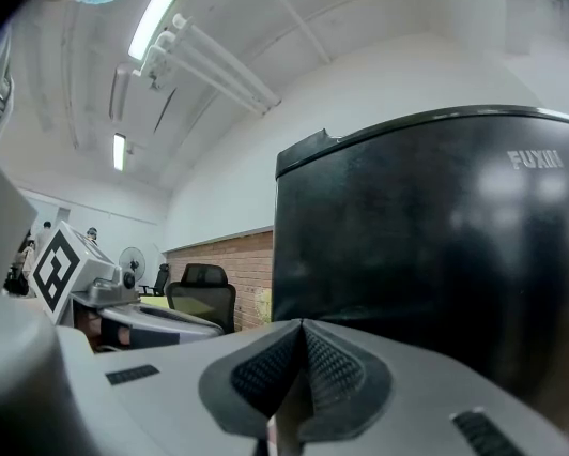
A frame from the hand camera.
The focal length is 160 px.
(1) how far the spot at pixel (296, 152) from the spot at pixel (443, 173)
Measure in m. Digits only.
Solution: 0.125
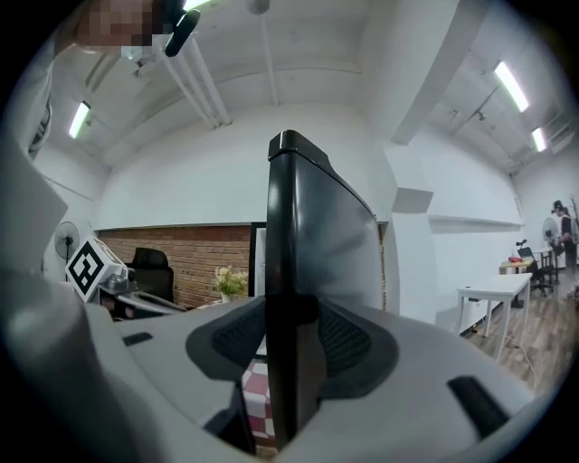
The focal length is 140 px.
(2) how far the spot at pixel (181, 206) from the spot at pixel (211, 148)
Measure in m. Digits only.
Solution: 0.777
